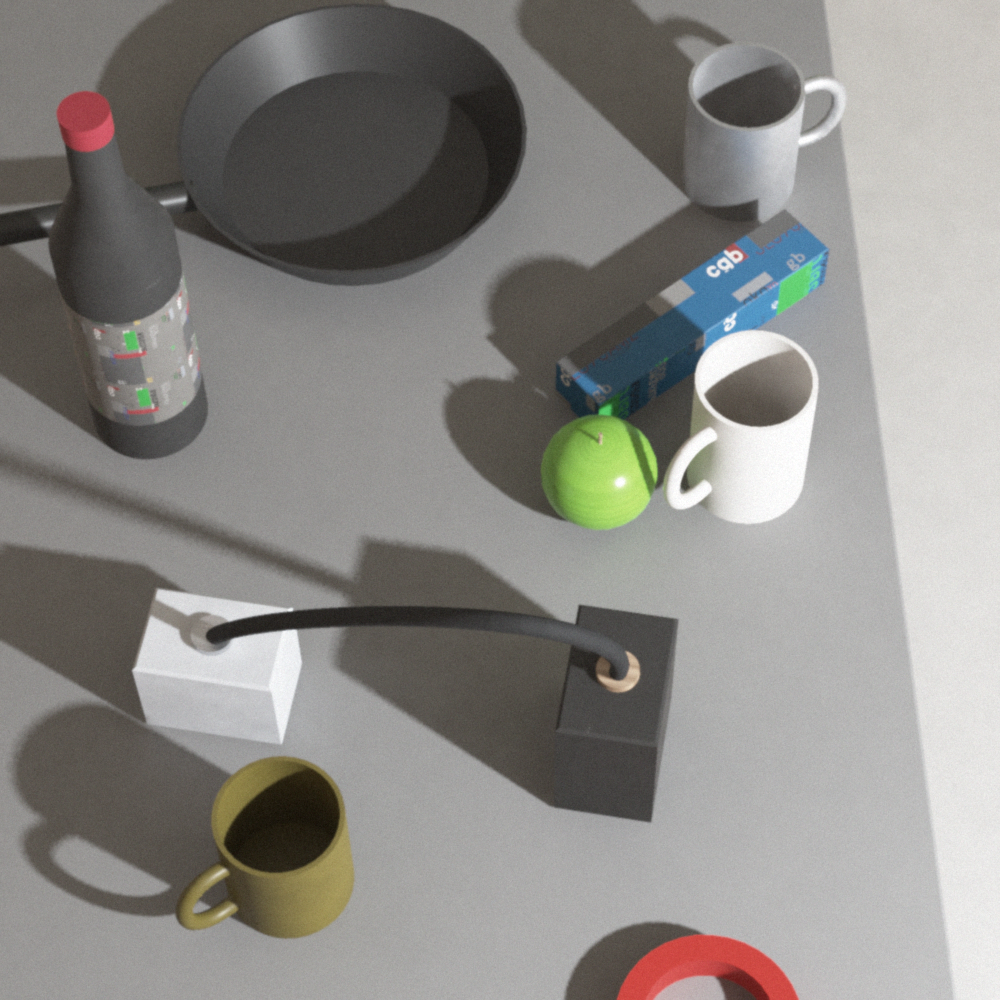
Question: Say which is nearer to the lens: the pan at pixel (342, 144) or the mug at pixel (276, 837). Reply in plain English.
Answer: Measured from the camera, the closer of the pan at pixel (342, 144) and the mug at pixel (276, 837) is the mug.

Question: Tell me how far into the scene the bottle at pixel (124, 294) sits, measured from the camera. Reply in plain English.
Answer: The z-distance from the camera to the bottle at pixel (124, 294) is 1.55 m.

Question: Report the point-to-point distance between the pan at pixel (342, 144) and the bottle at pixel (124, 294). Reply in plain English.
Answer: The estimated distance from the bottle at pixel (124, 294) to the pan at pixel (342, 144) is 0.33 m.

Question: Distance between the box at pixel (692, 319) and the mug at pixel (276, 837) please
Reply in plain English.
Answer: Straight-line distance, the box at pixel (692, 319) to the mug at pixel (276, 837): 0.44 m.

